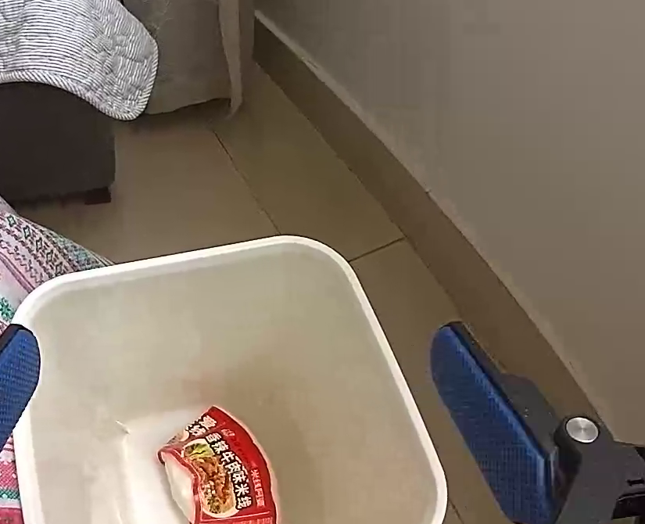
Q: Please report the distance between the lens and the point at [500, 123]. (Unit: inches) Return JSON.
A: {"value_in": 19.6}
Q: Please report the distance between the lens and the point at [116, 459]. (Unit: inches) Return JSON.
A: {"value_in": 16.7}
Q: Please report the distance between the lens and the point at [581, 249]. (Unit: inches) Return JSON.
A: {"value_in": 18.2}
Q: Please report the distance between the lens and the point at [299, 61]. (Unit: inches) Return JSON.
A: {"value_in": 30.7}
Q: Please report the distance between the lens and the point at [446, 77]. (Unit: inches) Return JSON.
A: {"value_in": 21.3}
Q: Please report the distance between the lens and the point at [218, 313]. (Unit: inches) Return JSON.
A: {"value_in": 13.9}
